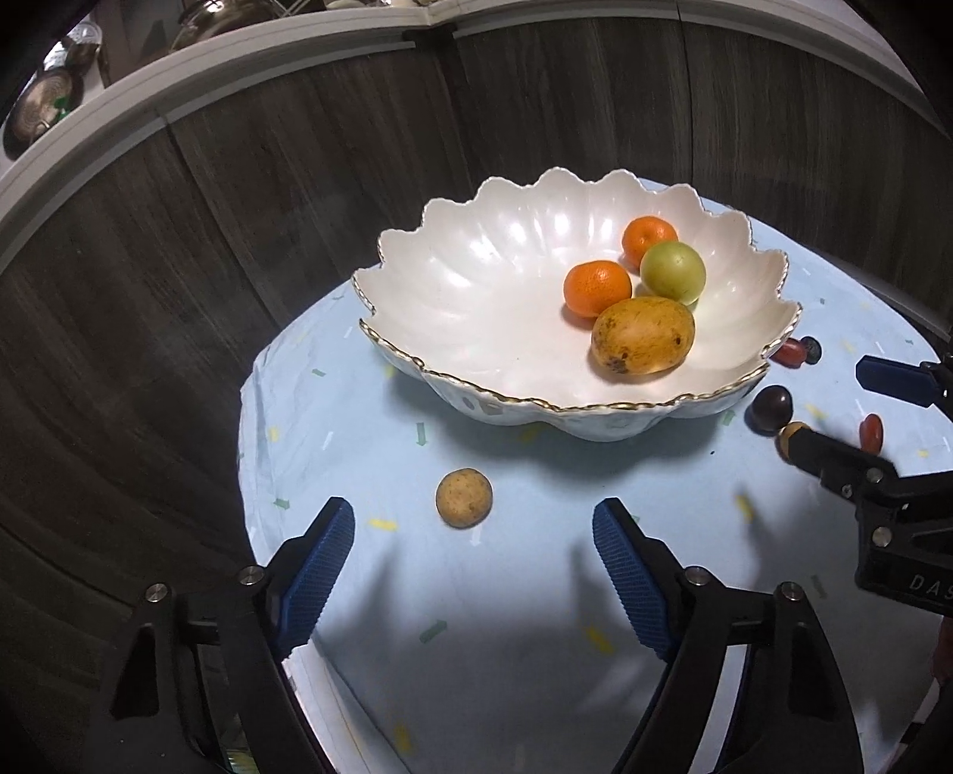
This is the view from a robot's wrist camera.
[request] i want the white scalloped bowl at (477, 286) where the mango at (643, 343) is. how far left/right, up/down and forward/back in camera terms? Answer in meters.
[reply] 0.086 to the right / 0.063 down / 0.107 back
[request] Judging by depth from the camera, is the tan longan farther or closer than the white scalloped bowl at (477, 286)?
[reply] closer
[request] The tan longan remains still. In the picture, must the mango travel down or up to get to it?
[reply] down
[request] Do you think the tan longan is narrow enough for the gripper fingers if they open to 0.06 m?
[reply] yes
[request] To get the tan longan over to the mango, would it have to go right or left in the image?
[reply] right
